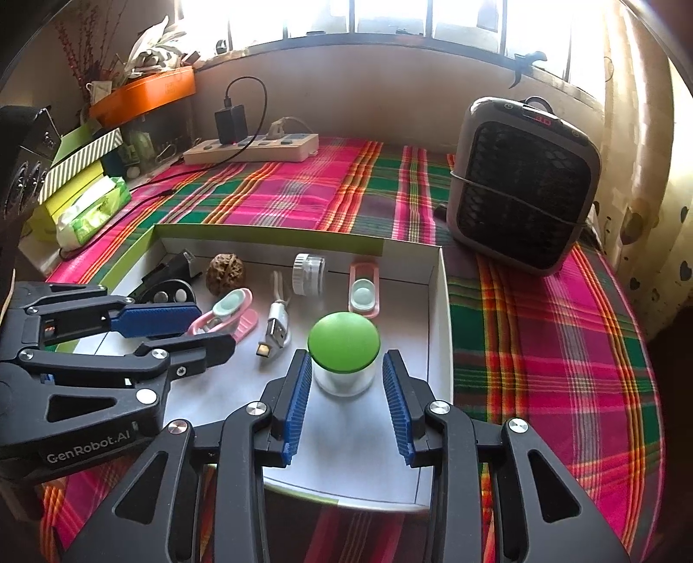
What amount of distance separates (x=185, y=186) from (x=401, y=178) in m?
0.32

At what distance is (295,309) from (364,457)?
100 mm

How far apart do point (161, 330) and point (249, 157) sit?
13.31 inches

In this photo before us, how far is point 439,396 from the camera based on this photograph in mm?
111

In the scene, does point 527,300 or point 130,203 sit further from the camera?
point 130,203

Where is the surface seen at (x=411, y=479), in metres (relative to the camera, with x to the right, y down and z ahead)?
(0.032, 0.090, 0.101)

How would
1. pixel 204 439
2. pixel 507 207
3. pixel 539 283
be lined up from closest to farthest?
pixel 204 439 → pixel 507 207 → pixel 539 283

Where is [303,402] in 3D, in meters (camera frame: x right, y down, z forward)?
(-0.016, 0.042, 0.094)

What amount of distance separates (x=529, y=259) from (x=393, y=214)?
13.3cm

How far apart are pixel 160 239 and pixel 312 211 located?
5.95 inches

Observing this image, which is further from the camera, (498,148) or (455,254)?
(455,254)

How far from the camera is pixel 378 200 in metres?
0.27

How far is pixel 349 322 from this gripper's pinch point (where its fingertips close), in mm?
21

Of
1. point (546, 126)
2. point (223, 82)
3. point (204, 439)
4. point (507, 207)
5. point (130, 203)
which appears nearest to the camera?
point (204, 439)

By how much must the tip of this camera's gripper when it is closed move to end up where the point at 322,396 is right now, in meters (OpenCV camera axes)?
(-0.013, 0.019, 0.003)

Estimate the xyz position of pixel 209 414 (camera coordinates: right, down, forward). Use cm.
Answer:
(-7.4, 6.8, 12.2)

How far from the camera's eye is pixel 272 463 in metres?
0.07

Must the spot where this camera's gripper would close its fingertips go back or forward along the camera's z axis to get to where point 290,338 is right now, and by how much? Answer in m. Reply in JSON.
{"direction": "forward", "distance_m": 0.027}

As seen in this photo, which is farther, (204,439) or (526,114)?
(526,114)

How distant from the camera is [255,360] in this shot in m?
0.15

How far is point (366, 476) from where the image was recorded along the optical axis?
0.340 ft

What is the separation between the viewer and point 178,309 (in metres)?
0.13

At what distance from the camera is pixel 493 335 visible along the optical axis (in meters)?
0.16

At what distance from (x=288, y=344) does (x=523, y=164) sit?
0.20 m

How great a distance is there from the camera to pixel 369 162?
1.157 ft

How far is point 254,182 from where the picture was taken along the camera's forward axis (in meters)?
0.30

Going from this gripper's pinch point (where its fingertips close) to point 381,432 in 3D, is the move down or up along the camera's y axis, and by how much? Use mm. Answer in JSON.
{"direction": "down", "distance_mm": 34}
